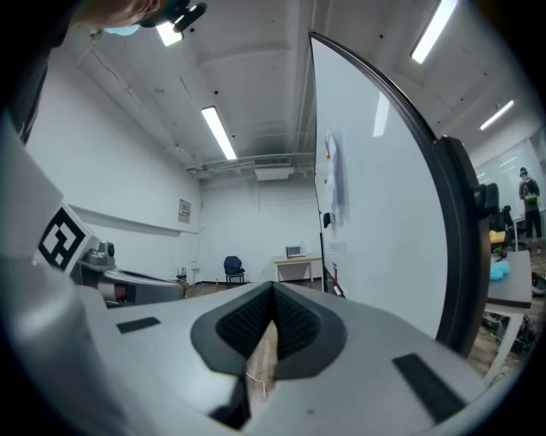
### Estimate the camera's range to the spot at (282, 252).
319.3 centimetres

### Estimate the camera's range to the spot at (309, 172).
312.3 centimetres

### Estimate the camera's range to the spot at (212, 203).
344.5 centimetres

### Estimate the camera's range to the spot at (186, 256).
272.7 centimetres

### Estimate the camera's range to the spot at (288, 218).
336.0 centimetres

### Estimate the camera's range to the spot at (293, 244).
322.7 centimetres

